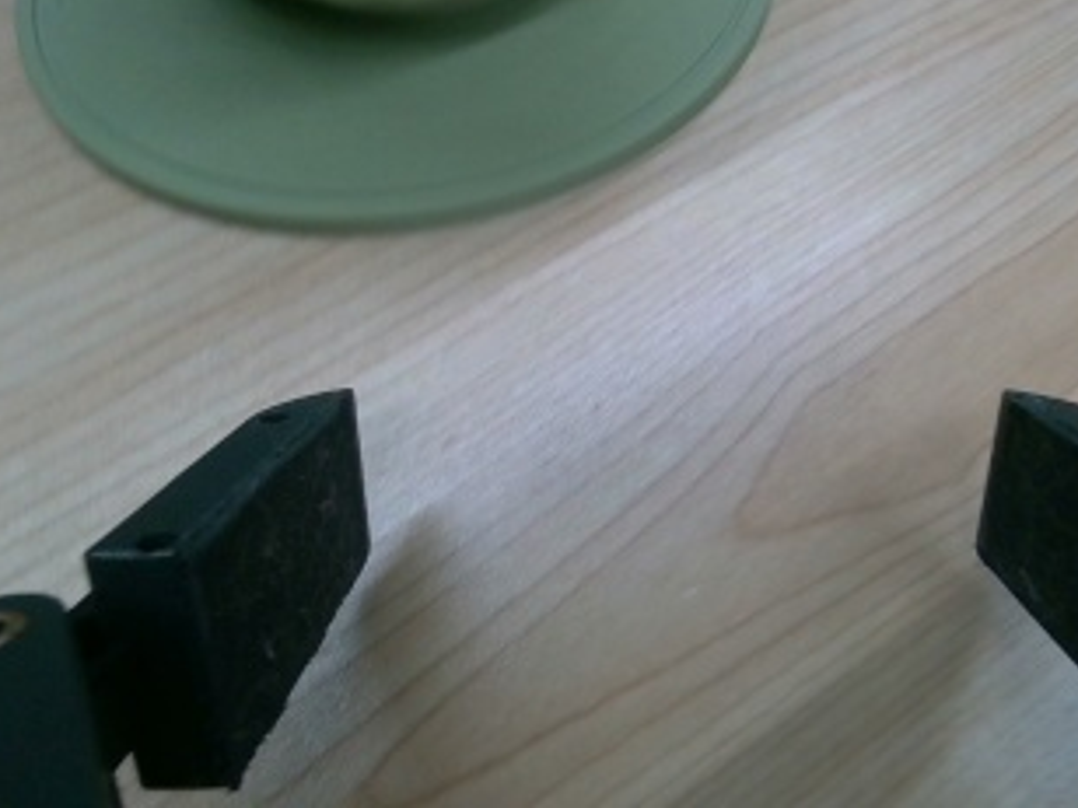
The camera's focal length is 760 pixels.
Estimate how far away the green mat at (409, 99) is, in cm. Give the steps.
Actual span ≈ 12.5 cm
Edge pixels: (43, 99), (708, 99)
Span in the image = 708 - 43 = 665 px
Depth = focal length · actual span / span in the image = 760 · 12.5 / 665 = 14.3 cm
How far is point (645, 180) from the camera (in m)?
0.135
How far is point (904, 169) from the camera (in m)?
0.135
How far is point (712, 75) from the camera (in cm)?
14.1
